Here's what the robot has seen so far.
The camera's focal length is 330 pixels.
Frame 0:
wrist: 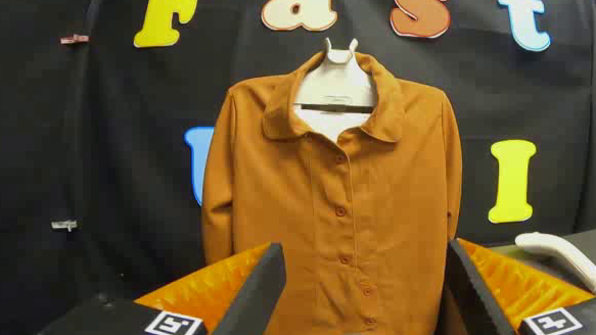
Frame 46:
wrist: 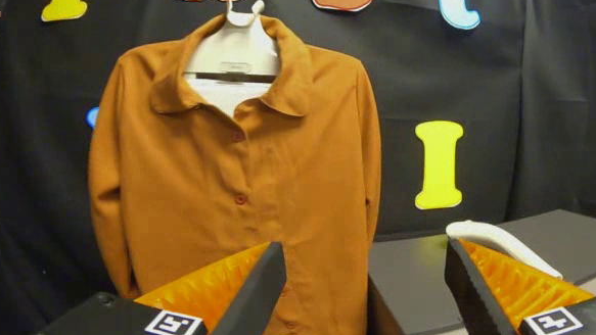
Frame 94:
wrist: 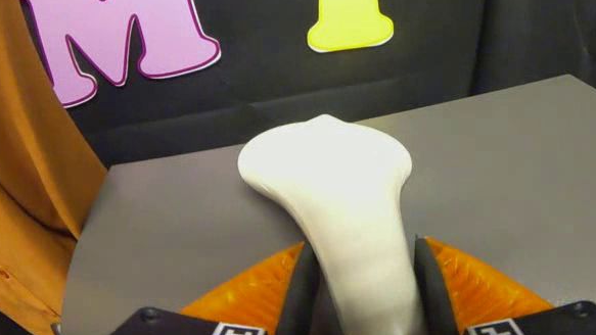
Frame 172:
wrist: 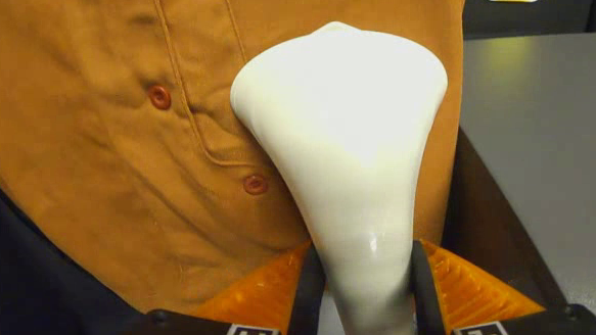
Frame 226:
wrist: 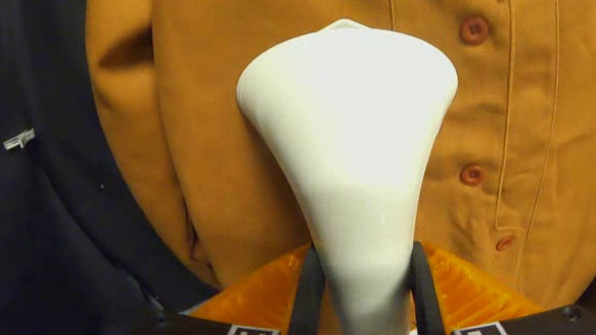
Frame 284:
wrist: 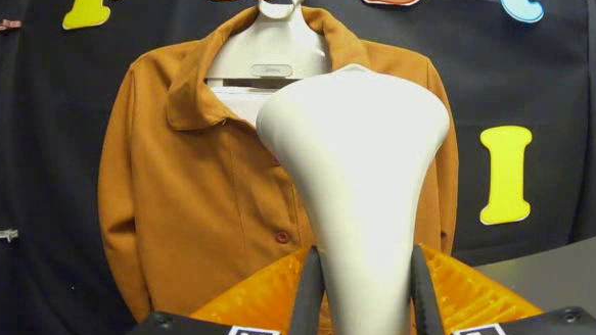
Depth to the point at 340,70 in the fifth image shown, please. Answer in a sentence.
The camera is separated from the point at 340,70 in the fifth image shown by 0.140 metres.
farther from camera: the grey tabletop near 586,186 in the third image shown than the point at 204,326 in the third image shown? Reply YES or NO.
YES
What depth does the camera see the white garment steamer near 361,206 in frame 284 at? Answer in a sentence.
The distance from the camera to the white garment steamer near 361,206 in frame 284 comes out to 0.131 metres.
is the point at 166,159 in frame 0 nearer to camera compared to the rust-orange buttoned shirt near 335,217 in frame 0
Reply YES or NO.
NO
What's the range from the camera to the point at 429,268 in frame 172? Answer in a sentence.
The distance from the camera to the point at 429,268 in frame 172 comes out to 0.115 metres.
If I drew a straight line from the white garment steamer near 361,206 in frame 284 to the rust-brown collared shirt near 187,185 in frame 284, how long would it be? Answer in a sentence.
The estimated distance from the rust-brown collared shirt near 187,185 in frame 284 to the white garment steamer near 361,206 in frame 284 is 0.264 metres.
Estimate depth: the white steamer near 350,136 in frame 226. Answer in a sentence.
From where the picture was taken, the white steamer near 350,136 in frame 226 is about 0.134 metres away.
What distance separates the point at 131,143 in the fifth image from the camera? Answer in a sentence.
The point at 131,143 in the fifth image appears at a camera distance of 0.193 metres.
